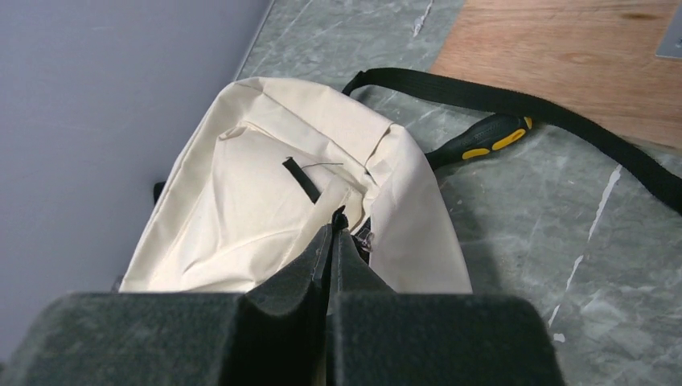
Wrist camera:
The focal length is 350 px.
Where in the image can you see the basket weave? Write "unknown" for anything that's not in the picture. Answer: unknown
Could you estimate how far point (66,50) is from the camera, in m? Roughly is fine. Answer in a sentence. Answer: The depth is 0.43 m.
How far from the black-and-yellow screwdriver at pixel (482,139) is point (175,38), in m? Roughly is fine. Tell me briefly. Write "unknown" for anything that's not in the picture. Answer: Just about 0.47 m.
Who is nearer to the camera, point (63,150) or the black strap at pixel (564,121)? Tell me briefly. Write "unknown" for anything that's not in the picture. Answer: The black strap at pixel (564,121).
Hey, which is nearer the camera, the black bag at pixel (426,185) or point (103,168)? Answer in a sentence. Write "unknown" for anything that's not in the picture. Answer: unknown
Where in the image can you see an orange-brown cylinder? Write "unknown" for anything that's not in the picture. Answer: unknown
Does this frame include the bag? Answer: Yes.
